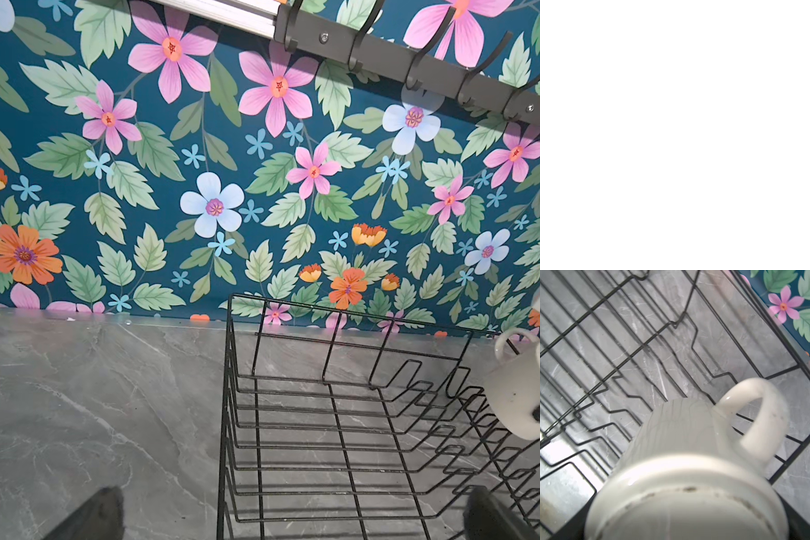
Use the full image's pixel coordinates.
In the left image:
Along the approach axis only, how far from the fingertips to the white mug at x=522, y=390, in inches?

Approx. 9.4 in.

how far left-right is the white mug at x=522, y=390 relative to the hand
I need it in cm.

Maybe 25.5 cm to the right.

